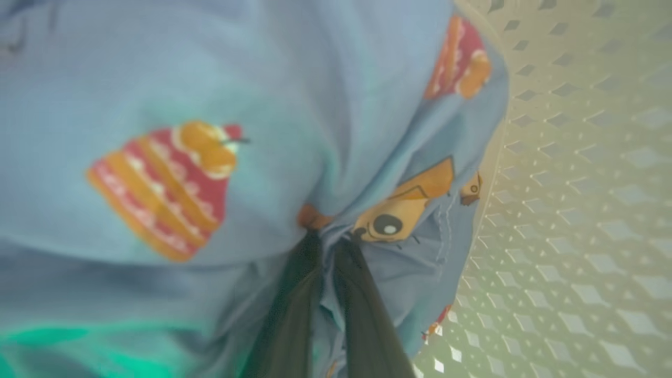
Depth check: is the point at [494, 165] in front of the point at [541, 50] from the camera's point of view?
No.

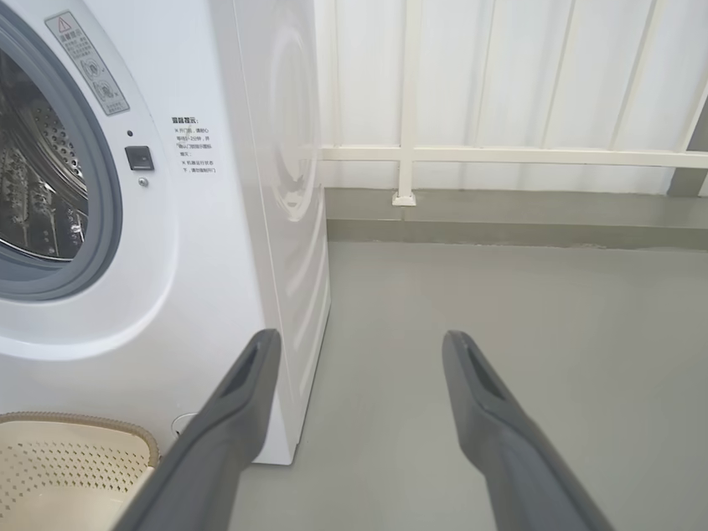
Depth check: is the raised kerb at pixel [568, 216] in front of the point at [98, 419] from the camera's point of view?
No.

